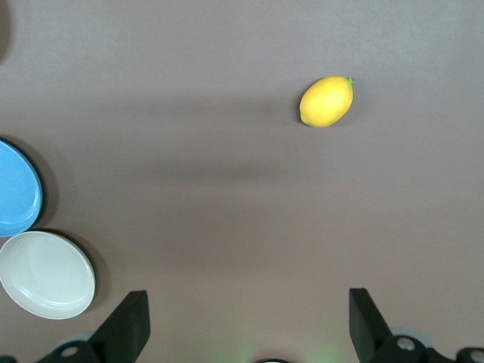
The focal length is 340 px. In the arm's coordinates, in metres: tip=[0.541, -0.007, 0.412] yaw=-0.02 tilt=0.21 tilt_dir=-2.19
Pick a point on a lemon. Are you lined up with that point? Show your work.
Lemon: pixel (327, 98)
Going straight down, the gripper lands at: (292, 136)
Offset right in the image ≈ 0.051 m
Offset up in the image ≈ 0.063 m
Image right, in the arm's axes = (cos(yaw), sin(yaw)) = (cos(-0.02), sin(-0.02)) = (1.000, -0.020)
Image up, in the arm's axes = (-sin(yaw), cos(yaw)) = (0.020, 1.000)
Move = offset right × image right + offset up × image up = 0.051 × (1.000, -0.020) + 0.063 × (0.020, 1.000) = (0.052, 0.062) m
Goal = tip + move = (0.541, -0.007) + (0.052, 0.062) = (0.593, 0.055) m
Length of the move = √(0.052² + 0.062²) = 0.081 m
Lined up (within 0.02 m)? 0.081 ≥ 0.02, so no
